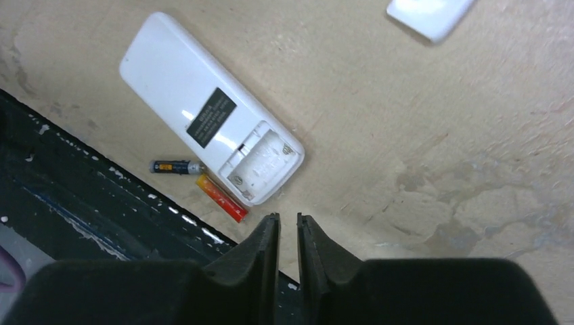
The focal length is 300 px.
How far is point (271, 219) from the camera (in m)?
0.136
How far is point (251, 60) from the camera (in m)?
0.188
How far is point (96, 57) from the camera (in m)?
0.216
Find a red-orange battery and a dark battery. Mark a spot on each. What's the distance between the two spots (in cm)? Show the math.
Red-orange battery: at (233, 209), depth ≈ 20.3 cm
Dark battery: at (182, 167), depth ≈ 20.6 cm
Difference across the image ≈ 4.7 cm
Depth difference = 20.6 - 20.3 = 0.3 cm
Total distance = √(difference across the image² + depth difference²) = √(4.7² + 0.3²) = 4.7 cm
